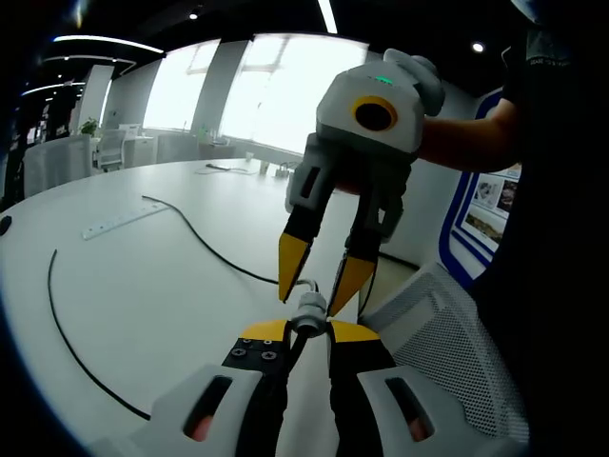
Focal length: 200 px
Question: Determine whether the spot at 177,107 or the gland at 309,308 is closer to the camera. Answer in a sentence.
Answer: When the spot at 177,107 and the gland at 309,308 are compared by distance to the camera, the closer is the gland at 309,308.

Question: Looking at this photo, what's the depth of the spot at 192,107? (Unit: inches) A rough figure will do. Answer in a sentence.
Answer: The estimated depth of the spot at 192,107 from the camera is 105 in.

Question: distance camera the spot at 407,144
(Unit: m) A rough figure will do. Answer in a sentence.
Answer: The camera sees the spot at 407,144 at a depth of 0.12 m.

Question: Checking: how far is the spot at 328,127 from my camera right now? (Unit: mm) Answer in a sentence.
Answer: In camera coordinates, the spot at 328,127 has a depth of 130 mm.

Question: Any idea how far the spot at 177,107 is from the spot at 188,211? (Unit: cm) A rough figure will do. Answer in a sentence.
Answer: The real-world distance between the spot at 177,107 and the spot at 188,211 is approximately 388 cm.

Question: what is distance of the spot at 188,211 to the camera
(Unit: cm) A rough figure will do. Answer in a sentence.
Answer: The spot at 188,211 appears at a camera distance of 53 cm.

